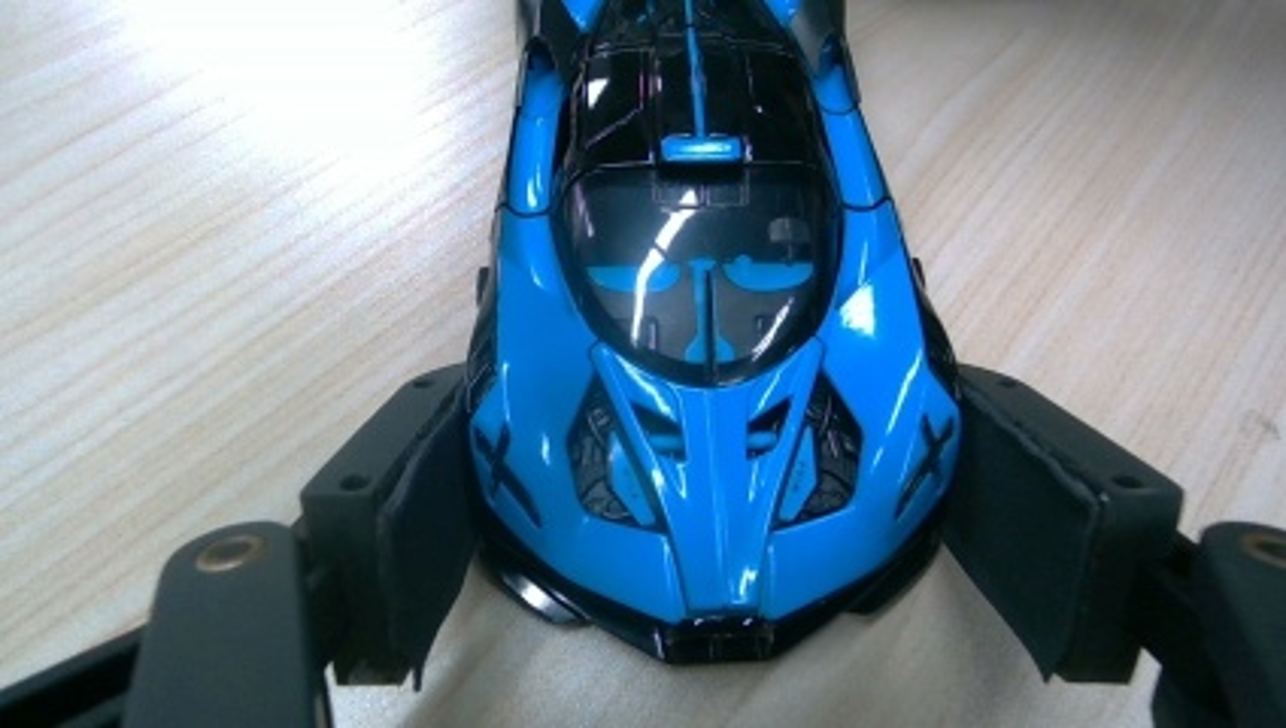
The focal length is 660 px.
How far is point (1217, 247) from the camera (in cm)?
13.3
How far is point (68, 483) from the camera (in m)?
0.107
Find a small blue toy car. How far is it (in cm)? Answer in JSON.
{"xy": [711, 411], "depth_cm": 7.9}
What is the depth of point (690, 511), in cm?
7.5
